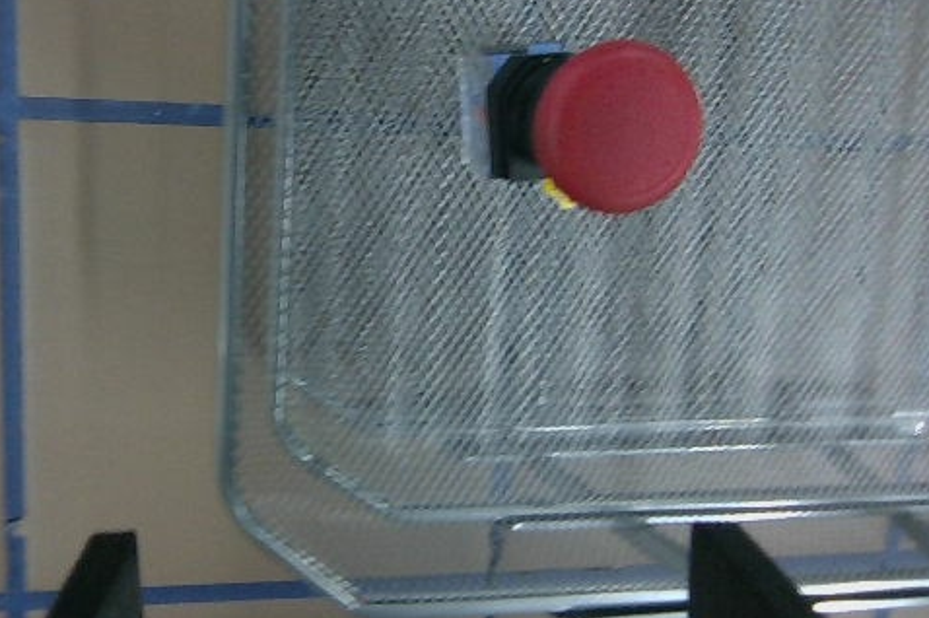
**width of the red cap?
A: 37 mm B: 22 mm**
A

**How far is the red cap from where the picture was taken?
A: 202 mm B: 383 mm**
A

